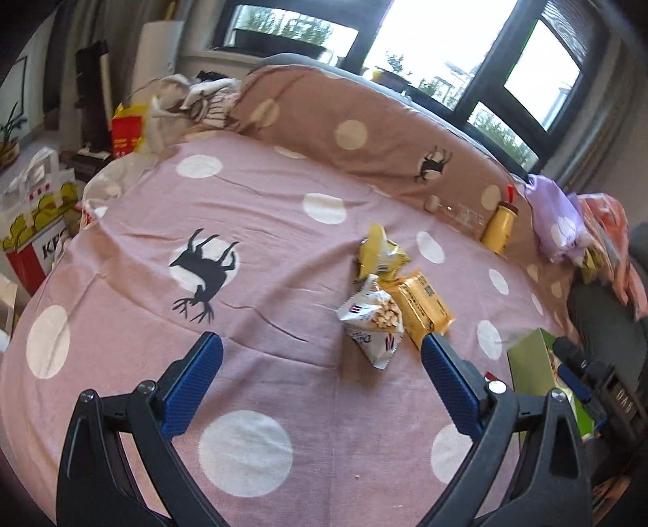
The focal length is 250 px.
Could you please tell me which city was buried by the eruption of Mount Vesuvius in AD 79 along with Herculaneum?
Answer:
Pompeii
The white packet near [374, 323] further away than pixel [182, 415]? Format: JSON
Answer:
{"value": true}
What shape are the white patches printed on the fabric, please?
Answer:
They are round, like large polka dots.
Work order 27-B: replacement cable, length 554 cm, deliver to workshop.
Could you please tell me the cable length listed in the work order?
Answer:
554 cm
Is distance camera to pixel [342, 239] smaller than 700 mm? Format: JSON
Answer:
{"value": true}
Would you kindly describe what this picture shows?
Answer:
A gripper with two blue-padded jaws is held over a pink fabric-covered surface with a few snack-like packets and a bottle on it, with windows behind.
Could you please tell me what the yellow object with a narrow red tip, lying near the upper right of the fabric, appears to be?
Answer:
A squeeze bottle
